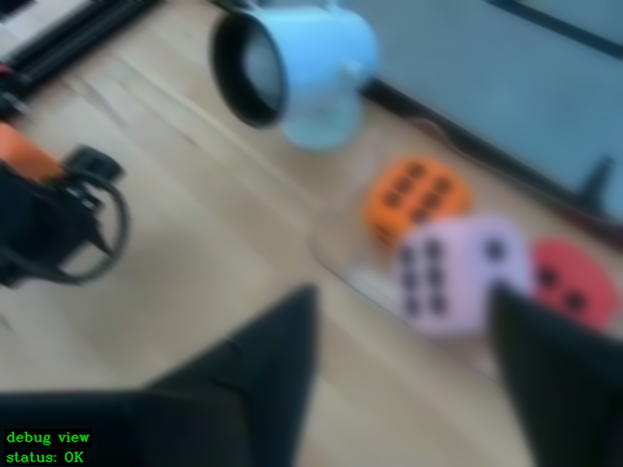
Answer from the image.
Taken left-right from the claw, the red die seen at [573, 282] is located 15.7 centimetres to the right.
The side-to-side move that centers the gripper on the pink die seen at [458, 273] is 5.0 centimetres to the right.
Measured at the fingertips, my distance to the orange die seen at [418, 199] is 28.4 centimetres.
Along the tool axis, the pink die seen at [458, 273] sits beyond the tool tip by 16.4 centimetres.
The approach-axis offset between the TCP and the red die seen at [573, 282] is 21.4 centimetres.
